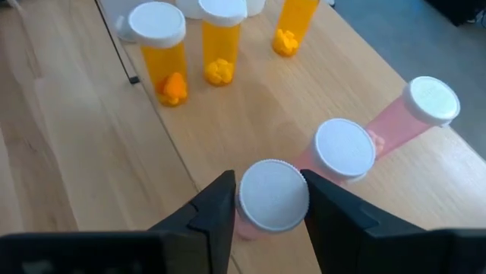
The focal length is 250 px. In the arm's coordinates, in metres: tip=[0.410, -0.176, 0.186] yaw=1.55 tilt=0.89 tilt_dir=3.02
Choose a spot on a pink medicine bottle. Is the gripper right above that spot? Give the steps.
Pink medicine bottle: pixel (270, 199)
Where the gripper would land: (271, 178)
Gap right in the image ~ -0.004 m
Gap up in the image ~ -0.013 m
Image right, in the arm's axes = (cos(yaw), sin(yaw)) = (cos(1.55), sin(1.55)) = (0.021, 1.000)
Image up, in the arm's axes = (-sin(yaw), cos(yaw)) = (-1.000, 0.021)
Move = gap right * image right + gap up * image up = -0.004 * (0.021, 1.000) + (-0.013) * (-1.000, 0.021) = (0.013, -0.004) m
New position = tip + move = (0.410, -0.176) + (0.013, -0.004) = (0.423, -0.180) m
Distance to move = sqrt(0.013**2 + (-0.004)**2) = 0.014 m
Lined up (within 0.02 m)? 0.014 < 0.02, so yes
